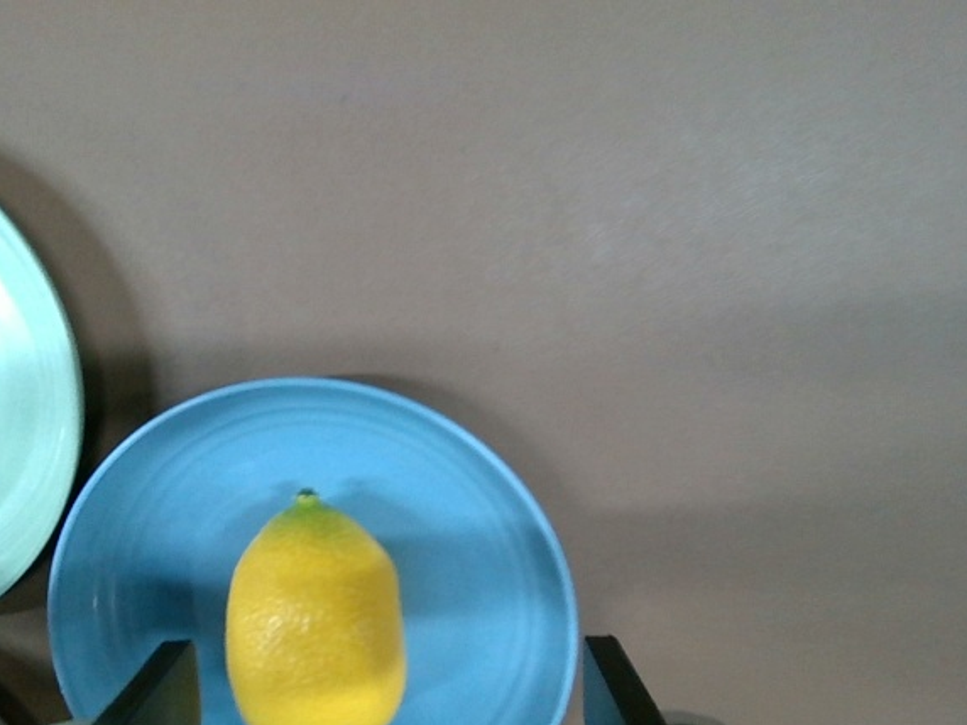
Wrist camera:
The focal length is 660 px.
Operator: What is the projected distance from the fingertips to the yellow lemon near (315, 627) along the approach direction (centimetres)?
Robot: 3.6 centimetres
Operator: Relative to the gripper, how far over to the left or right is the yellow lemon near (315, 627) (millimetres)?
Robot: left: 26 millimetres
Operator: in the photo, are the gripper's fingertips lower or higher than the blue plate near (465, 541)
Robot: lower
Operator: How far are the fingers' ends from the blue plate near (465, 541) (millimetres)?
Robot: 86 millimetres
